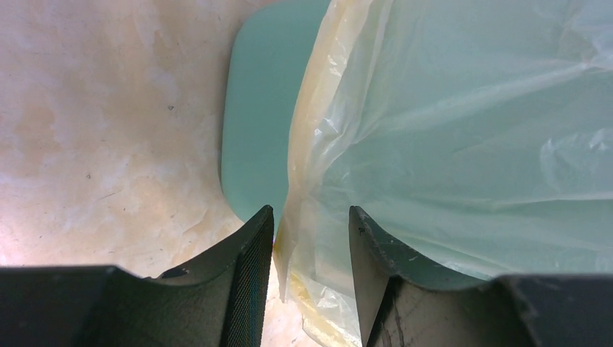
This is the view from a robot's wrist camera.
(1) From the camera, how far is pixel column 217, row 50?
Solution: 22.5 centimeters.
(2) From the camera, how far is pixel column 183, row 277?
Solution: 6.8 centimeters.
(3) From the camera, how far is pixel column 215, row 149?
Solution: 24.3 centimeters.
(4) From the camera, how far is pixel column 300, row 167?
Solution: 14.5 centimeters.
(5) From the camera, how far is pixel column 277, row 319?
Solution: 36.3 centimeters.
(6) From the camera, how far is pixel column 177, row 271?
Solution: 7.6 centimeters.
